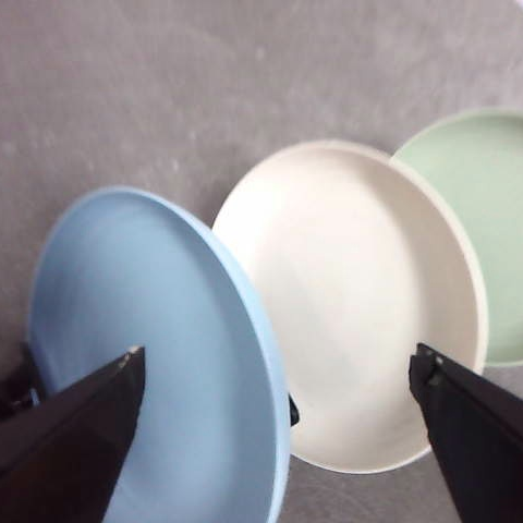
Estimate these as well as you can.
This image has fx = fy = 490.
Q: Based on this wrist cam shot, is the blue plate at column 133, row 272 left of where the TCP is now?
A: Yes.
Q: how far till the fingertips are even with the blue plate
Use cm. No need to be exact.
A: ~14 centimeters.
